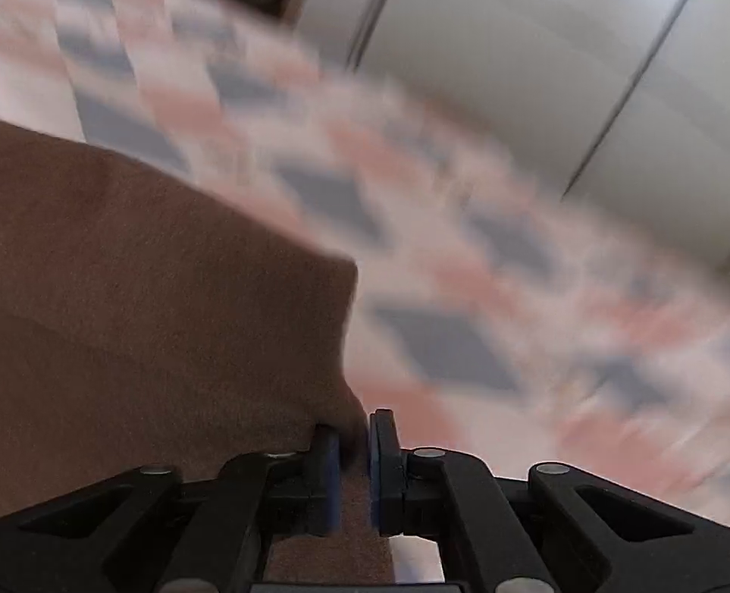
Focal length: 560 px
> Which is closer to the camera if you compare the surface at (381, 334) and the surface at (532, 192)? Return JSON.
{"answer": "surface at (381, 334)"}
> Find the distance between the surface at (218, 508) and the camera. Report lengths in centimeters. Return JSON.
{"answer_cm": 7.3}
> The surface at (540, 1) is less than 120 cm from camera, true? Return JSON.
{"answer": false}
> Which is at less depth: the surface at (284, 37) or the surface at (690, 218)? Return JSON.
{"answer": "surface at (284, 37)"}
> How far back from the lens is the surface at (383, 11) in centimeters? Return JSON.
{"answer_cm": 179.9}
> What is the Euclidean distance between the surface at (383, 11) and the surface at (284, 37) in centimeters? Return JSON.
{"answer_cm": 90.1}
